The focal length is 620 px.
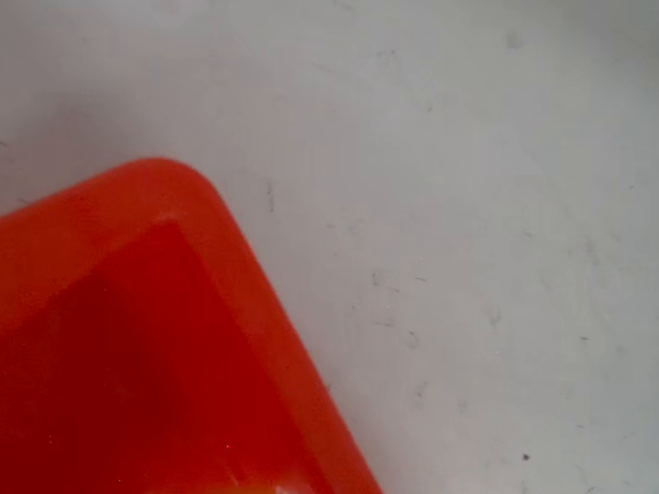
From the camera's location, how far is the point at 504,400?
17.4 cm

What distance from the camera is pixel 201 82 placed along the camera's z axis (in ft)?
0.45

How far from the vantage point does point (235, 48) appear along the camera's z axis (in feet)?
0.46

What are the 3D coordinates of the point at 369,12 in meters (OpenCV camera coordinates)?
(0.008, -0.053, 0.159)

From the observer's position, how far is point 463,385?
6.62 inches

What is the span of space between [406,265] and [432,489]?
0.06 metres

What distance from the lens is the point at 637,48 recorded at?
0.668ft

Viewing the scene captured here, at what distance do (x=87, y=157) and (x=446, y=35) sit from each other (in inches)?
3.82

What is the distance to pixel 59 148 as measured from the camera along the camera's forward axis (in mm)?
121

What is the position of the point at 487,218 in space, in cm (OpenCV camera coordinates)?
(4.0, -0.6, 17.4)

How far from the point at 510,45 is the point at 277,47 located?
69 mm

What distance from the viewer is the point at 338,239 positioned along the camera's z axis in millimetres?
151

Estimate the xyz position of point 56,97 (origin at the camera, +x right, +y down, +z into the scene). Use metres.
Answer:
(-0.056, -0.028, 0.121)

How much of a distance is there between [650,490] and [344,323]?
0.12 metres

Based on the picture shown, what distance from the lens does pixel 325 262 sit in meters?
0.15

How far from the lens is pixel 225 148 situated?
138 mm

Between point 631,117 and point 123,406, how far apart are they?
16.5 centimetres
